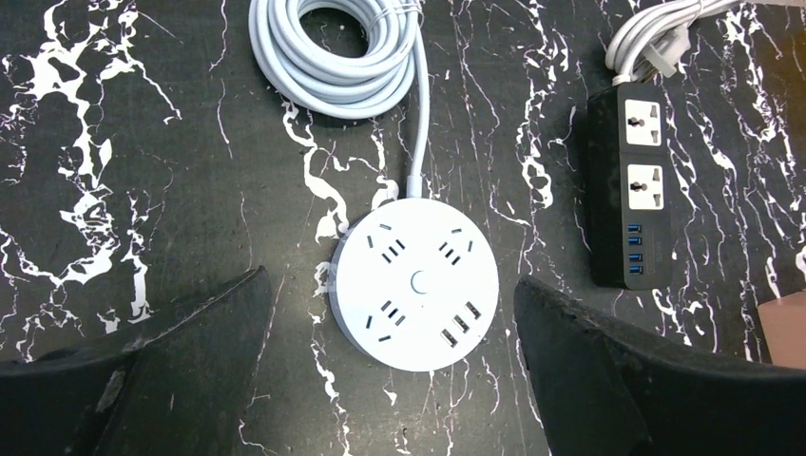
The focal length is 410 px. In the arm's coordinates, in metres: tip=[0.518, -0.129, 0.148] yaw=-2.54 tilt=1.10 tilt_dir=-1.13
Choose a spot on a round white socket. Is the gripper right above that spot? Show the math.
Round white socket: at (412, 277)
Going straight down, the gripper lands at: (339, 292)
Offset right in the image ≈ 0.045 m
Offset up in the image ≈ 0.010 m
Image right, in the arm's axes = (cos(yaw), sin(yaw)) = (cos(-2.54), sin(-2.54)) = (-0.824, -0.566)
Image up, in the arm's axes = (-sin(yaw), cos(yaw)) = (0.566, -0.824)
Move = offset right × image right + offset up × image up = 0.045 × (-0.824, -0.566) + 0.010 × (0.566, -0.824) = (-0.031, -0.034) m
Target = tip + move = (0.518, -0.129) + (-0.031, -0.034) = (0.487, -0.163) m
Distance to move = √((-0.031)² + (-0.034)²) = 0.046 m
Lined up (within 0.02 m)? 0.046 ≥ 0.02, so no
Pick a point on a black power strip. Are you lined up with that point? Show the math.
Black power strip: at (628, 170)
Going straight down, the gripper lands at: (339, 292)
Offset right in the image ≈ 0.211 m
Offset up in the image ≈ 0.094 m
Image right, in the arm's axes = (cos(yaw), sin(yaw)) = (cos(-2.54), sin(-2.54)) = (-0.824, -0.566)
Image up, in the arm's axes = (-sin(yaw), cos(yaw)) = (0.566, -0.824)
Move = offset right × image right + offset up × image up = 0.211 × (-0.824, -0.566) + 0.094 × (0.566, -0.824) = (-0.121, -0.197) m
Target = tip + move = (0.518, -0.129) + (-0.121, -0.197) = (0.397, -0.326) m
Distance to move = √((-0.121)² + (-0.197)²) = 0.231 m
Lined up (within 0.02 m)? 0.231 ≥ 0.02, so no
